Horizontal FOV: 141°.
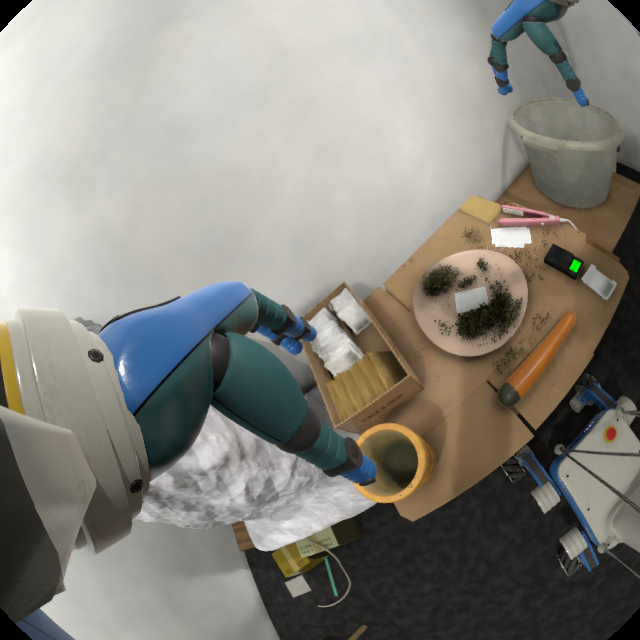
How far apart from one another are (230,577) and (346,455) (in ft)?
5.593

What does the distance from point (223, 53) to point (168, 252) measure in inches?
18.06

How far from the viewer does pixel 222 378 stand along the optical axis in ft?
0.260

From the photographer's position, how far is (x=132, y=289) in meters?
0.506

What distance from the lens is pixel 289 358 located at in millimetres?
830

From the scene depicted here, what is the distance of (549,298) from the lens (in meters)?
0.396

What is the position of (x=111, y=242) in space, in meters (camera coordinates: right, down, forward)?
(-0.462, -0.172, 0.426)

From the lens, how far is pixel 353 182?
577 mm

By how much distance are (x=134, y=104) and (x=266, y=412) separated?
1.994 feet

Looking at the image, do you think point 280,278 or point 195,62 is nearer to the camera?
point 195,62

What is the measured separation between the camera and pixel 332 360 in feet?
1.964

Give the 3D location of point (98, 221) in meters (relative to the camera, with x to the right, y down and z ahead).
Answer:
(-0.479, -0.213, 0.387)

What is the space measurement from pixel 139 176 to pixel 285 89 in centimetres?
35.3

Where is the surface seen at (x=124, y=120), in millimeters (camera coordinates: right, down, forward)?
(-387, -395, 298)

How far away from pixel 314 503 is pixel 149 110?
111.7cm

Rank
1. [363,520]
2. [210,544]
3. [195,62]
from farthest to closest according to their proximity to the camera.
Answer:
[210,544] → [363,520] → [195,62]

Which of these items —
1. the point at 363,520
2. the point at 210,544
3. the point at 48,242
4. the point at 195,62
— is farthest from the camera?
the point at 210,544

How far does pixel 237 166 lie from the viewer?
0.460 meters

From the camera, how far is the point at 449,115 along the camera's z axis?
0.531 meters

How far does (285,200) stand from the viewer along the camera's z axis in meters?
0.545

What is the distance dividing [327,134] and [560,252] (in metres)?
0.597

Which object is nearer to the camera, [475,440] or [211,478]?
[475,440]

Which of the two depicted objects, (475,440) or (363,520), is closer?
(475,440)
